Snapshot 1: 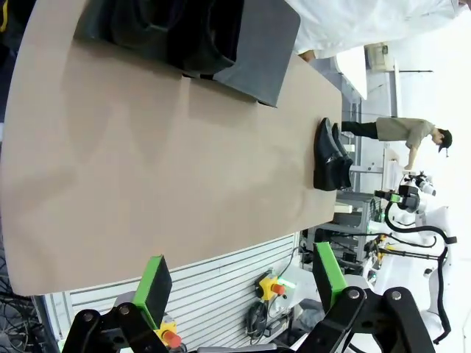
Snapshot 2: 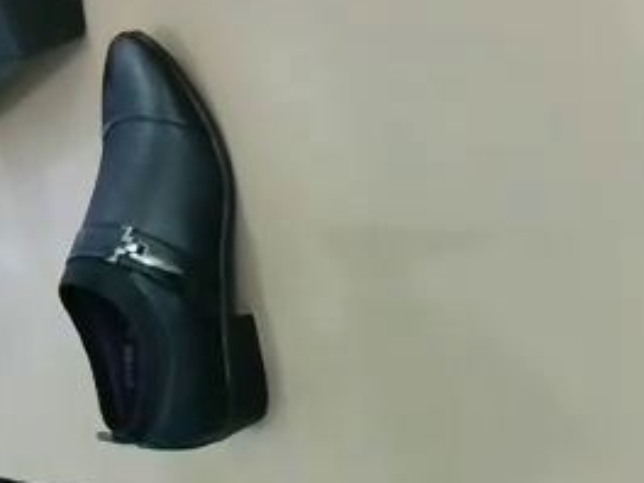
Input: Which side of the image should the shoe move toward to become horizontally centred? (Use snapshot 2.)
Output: Right.
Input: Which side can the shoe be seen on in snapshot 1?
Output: Right.
